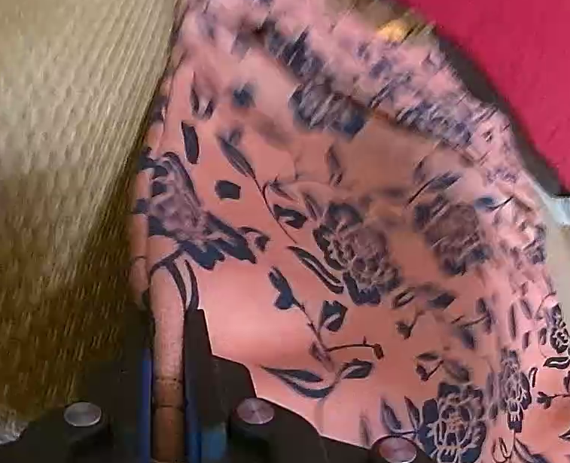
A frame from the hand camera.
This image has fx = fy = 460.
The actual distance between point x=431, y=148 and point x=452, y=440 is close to 22.9 cm.
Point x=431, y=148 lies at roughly 38.0 cm from the camera.
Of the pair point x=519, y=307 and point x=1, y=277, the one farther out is point x=519, y=307.
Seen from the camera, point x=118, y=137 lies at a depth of 22.3 cm.
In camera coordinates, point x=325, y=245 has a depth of 27.9 cm.
